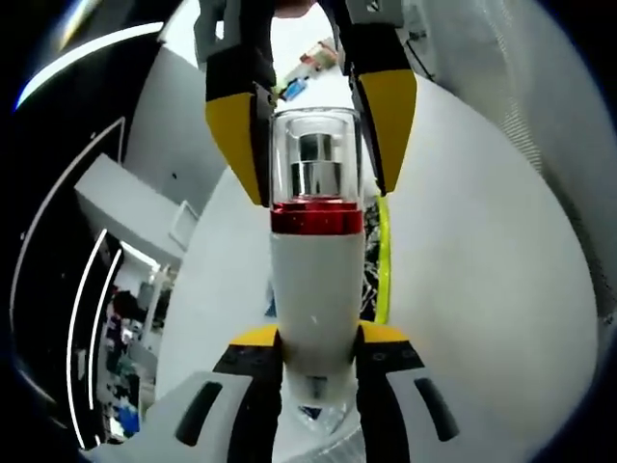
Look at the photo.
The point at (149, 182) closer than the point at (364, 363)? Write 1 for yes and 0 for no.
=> 0
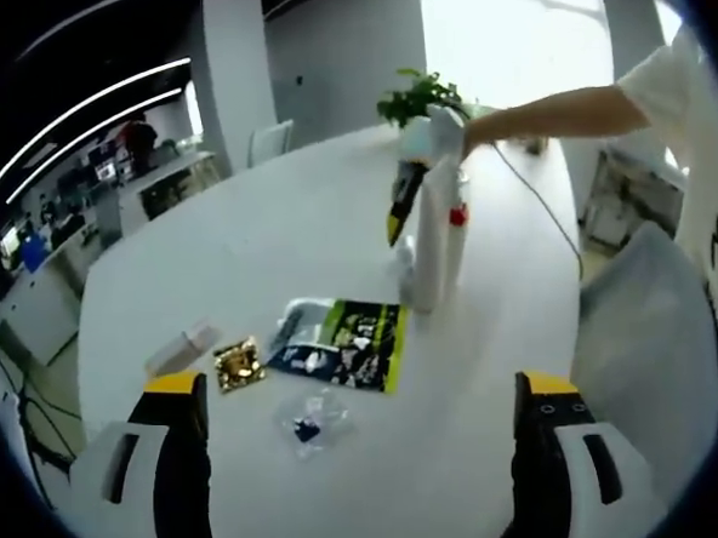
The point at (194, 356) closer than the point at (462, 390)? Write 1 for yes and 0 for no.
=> 0
